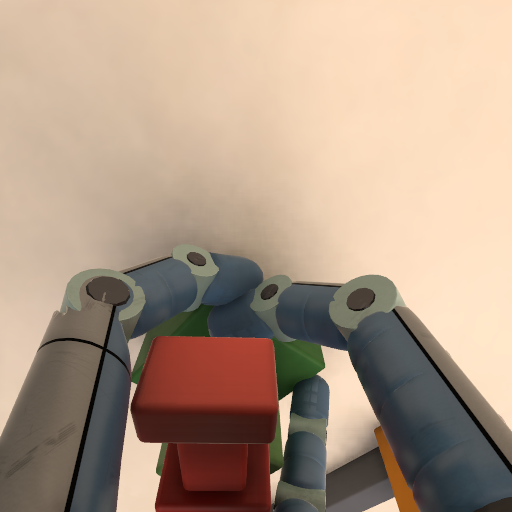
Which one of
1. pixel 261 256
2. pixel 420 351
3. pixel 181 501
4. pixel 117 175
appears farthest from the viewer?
pixel 261 256

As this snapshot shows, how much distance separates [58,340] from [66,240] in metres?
0.113

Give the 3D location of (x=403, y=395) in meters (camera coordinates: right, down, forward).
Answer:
(0.026, 0.025, 0.059)

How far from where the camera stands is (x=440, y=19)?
11.7cm

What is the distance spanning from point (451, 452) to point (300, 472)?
0.096 m

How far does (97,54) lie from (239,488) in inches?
6.14

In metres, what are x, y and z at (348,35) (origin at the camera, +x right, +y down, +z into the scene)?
(0.033, -0.079, 0.119)

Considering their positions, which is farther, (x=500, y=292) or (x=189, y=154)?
(x=500, y=292)

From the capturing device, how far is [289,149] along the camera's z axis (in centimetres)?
14.0

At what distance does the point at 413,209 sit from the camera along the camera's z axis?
155 mm

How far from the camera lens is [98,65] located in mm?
123

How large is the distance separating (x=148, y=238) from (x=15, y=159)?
63 mm

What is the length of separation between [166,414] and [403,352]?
5.0 centimetres

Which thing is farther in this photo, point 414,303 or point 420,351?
point 414,303

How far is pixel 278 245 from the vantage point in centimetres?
16.5

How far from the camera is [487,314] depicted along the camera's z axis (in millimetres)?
190

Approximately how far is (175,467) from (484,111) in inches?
6.88

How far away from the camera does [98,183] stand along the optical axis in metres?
0.147

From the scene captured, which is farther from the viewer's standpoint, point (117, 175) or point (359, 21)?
point (117, 175)

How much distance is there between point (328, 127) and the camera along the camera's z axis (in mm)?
136

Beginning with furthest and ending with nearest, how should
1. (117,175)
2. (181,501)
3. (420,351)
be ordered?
(117,175) > (181,501) > (420,351)

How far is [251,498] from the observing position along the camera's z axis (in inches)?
4.08

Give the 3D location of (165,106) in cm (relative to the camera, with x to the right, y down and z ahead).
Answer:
(-3.5, -5.8, 13.1)
